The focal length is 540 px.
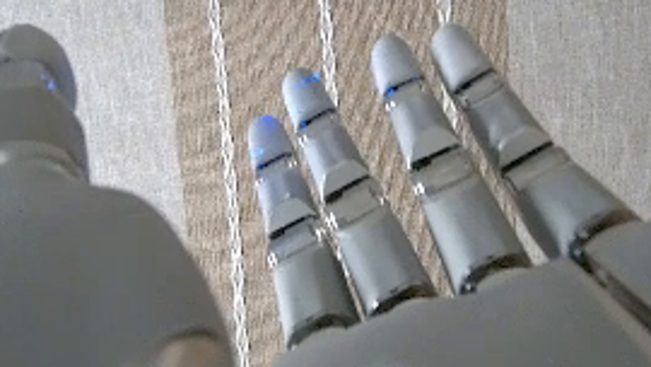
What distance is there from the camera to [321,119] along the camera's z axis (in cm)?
14.6

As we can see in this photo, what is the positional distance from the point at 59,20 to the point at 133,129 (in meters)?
0.129

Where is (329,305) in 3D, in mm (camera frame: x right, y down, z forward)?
(1, 23, 110)

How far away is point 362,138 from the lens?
496mm

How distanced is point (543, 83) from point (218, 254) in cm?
34.0

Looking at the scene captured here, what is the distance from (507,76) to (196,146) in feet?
0.982

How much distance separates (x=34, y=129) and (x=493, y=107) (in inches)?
3.73

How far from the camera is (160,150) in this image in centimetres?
54.2

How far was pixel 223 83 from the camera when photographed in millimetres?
518

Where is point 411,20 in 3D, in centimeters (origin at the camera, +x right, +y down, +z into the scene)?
(7.7, -13.4, 47.2)

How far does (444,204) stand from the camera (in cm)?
11.4

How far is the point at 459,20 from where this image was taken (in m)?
0.463

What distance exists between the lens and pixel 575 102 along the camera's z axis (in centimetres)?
45.3

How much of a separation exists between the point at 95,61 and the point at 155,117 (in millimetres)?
83

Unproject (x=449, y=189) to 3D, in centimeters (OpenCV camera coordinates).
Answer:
(2.7, 0.1, 11.6)

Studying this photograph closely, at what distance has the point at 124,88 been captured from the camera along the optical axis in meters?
0.542

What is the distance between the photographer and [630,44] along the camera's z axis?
438 mm

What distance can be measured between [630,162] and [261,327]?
365 mm
